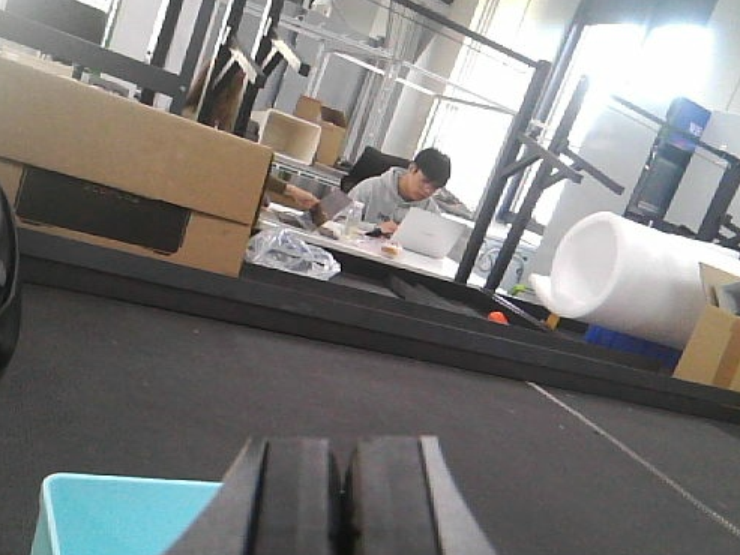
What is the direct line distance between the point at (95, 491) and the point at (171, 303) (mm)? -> Close to 719 mm.
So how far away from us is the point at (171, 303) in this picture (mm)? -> 1171 mm from the camera.
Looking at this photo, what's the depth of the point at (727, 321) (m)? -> 2.066 m or so.
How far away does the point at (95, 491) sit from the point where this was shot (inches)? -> The depth is 18.6 in.
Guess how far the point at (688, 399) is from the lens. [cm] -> It's roughly 185.5 cm from the lens.
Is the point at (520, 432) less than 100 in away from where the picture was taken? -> yes
